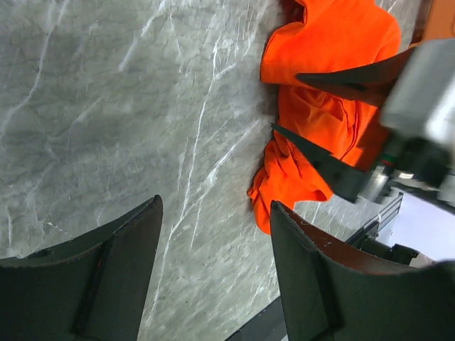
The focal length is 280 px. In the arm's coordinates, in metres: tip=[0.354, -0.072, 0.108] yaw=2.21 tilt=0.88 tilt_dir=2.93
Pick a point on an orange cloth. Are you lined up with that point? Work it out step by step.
Orange cloth: pixel (337, 35)
Where the gripper would land if it went straight down: (135, 162)
Error right in the image ≈ 0.211 m
Error up in the image ≈ 0.103 m
Image right, in the arm's axes = (cos(yaw), sin(yaw)) = (cos(2.21), sin(2.21)) = (-0.597, 0.803)
Image up, in the arm's axes = (-sin(yaw), cos(yaw)) = (-0.803, -0.597)
Move = error right × image right + error up × image up = 0.211 × (-0.597, 0.803) + 0.103 × (-0.803, -0.597) = (-0.209, 0.108) m
New position = tip + move = (0.354, -0.072) + (-0.209, 0.108) = (0.145, 0.036) m
Length of the move = √((-0.209)² + 0.108²) = 0.235 m
Lined up (within 0.02 m)? 0.235 ≥ 0.02, so no
